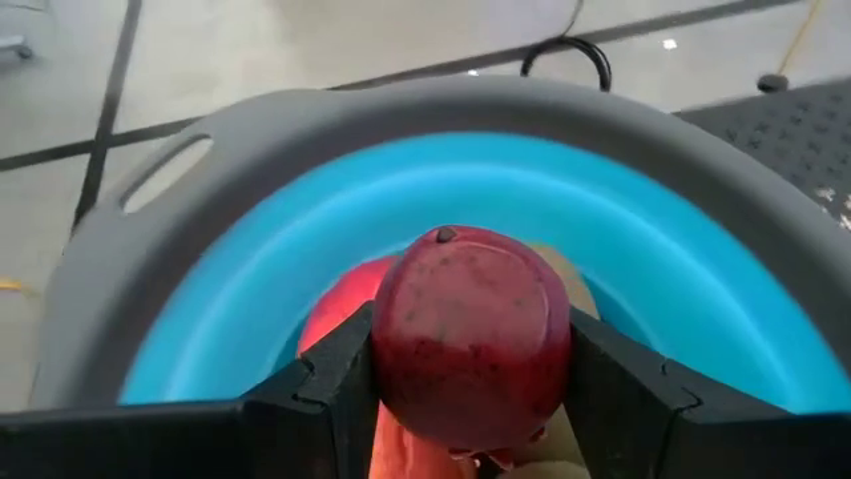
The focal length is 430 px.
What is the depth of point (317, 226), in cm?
14.7
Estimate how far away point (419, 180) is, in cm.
14.7
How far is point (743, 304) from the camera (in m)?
0.116
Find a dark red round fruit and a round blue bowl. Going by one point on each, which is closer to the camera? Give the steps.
Dark red round fruit: at (468, 331), depth: about 8.0 cm
Round blue bowl: at (665, 266), depth: about 13.1 cm
Compare the depths: 8.0 < 13.1
Closer to the camera: dark red round fruit
